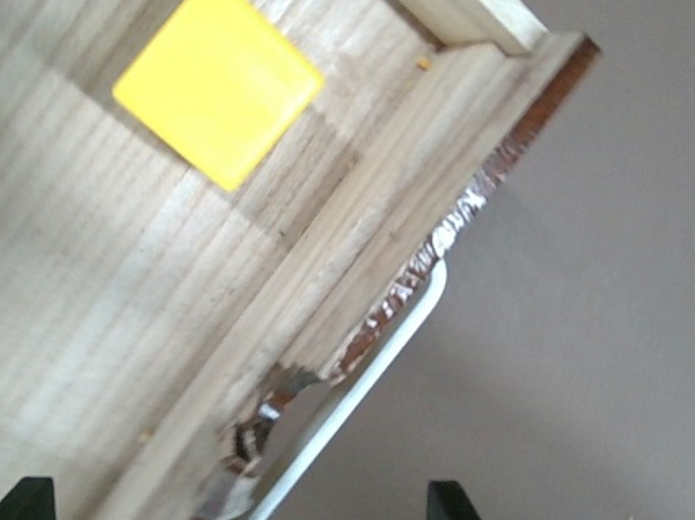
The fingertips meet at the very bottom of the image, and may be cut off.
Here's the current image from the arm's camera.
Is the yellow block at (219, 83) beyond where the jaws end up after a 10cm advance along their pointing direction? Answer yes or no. No.
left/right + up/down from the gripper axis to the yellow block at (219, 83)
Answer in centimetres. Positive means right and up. -1, 12
